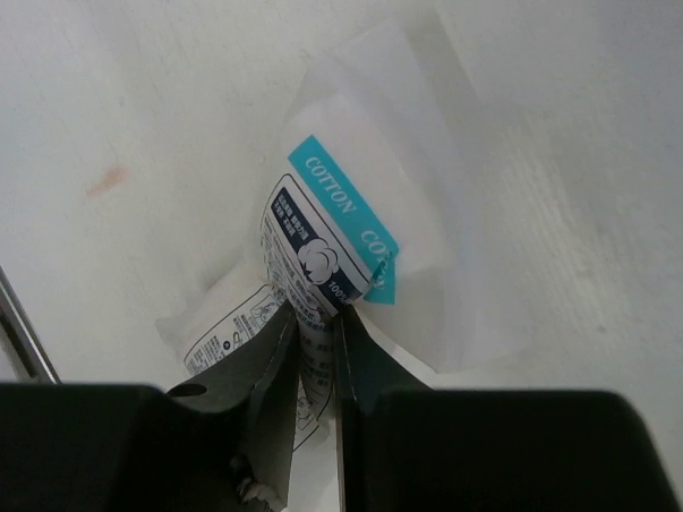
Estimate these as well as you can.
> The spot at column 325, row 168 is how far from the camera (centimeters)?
13.4 cm.
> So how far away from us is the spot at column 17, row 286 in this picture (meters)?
0.271 m.
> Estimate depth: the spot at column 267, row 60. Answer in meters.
0.195 m.
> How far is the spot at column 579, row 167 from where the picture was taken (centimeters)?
17.1 cm.
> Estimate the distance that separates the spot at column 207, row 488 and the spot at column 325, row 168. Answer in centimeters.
10.0 cm.
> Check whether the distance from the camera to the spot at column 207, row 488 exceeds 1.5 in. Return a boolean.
True
